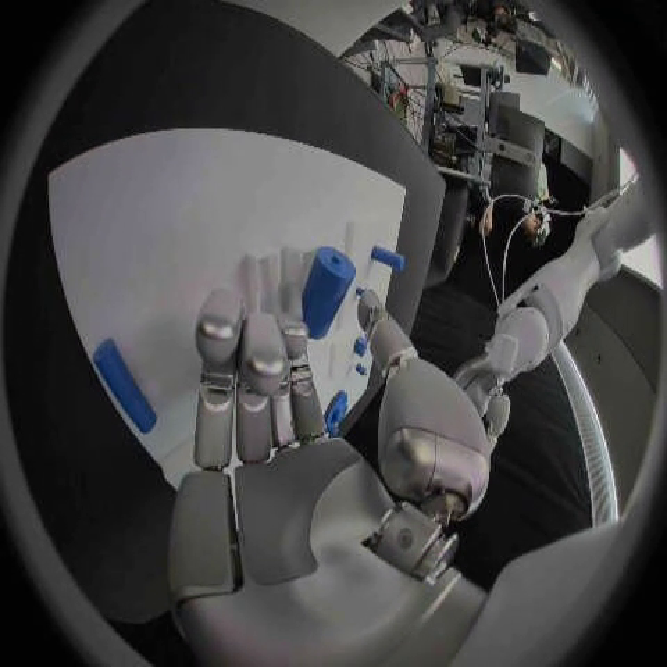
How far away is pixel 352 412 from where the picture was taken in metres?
0.465

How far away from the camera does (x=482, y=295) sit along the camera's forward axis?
7.736ft

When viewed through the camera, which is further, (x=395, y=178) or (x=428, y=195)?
(x=428, y=195)

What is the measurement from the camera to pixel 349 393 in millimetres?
371

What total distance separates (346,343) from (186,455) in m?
0.221

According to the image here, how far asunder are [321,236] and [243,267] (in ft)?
0.237

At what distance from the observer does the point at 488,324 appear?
1963 millimetres

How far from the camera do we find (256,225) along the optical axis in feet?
0.347

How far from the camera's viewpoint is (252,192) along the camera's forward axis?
95 millimetres

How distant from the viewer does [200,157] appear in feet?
0.215

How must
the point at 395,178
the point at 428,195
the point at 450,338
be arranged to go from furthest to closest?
the point at 450,338 > the point at 428,195 > the point at 395,178

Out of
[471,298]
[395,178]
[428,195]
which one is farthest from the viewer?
[471,298]

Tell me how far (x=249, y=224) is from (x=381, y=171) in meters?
0.175

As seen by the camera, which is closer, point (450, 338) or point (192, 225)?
point (192, 225)

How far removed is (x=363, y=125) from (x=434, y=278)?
4.608 feet

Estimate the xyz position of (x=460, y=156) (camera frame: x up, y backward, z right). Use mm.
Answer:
(1172, -1048, 1097)

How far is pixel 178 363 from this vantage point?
0.095 m

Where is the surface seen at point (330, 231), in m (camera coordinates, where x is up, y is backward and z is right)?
(0.072, -0.158, 0.001)

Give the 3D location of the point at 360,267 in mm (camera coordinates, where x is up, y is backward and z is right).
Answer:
(62, -216, 38)

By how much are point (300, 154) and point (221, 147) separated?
0.183ft

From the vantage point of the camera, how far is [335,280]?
13.2 cm

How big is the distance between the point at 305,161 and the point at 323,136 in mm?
29
